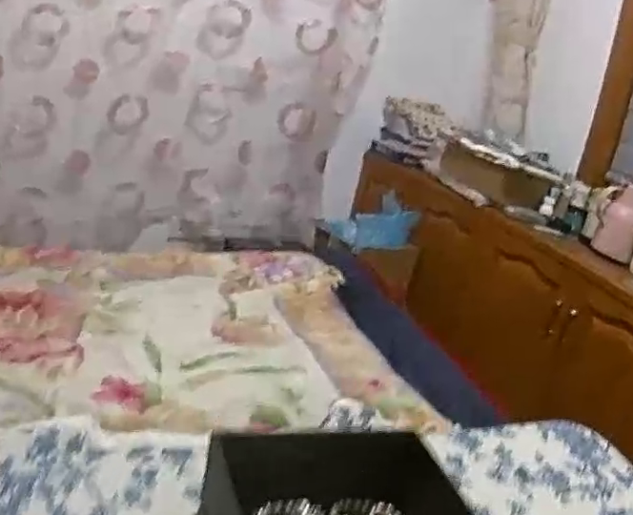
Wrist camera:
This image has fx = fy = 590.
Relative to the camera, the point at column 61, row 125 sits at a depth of 1.837m.
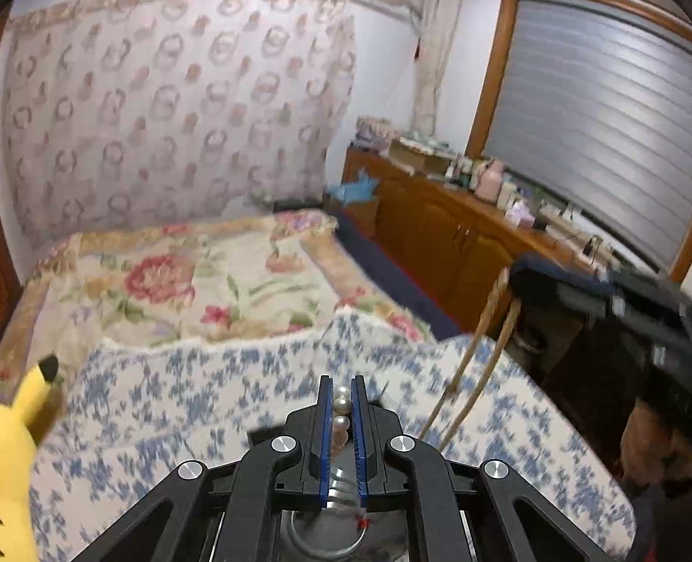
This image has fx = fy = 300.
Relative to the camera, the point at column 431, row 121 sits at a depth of 1.840m.
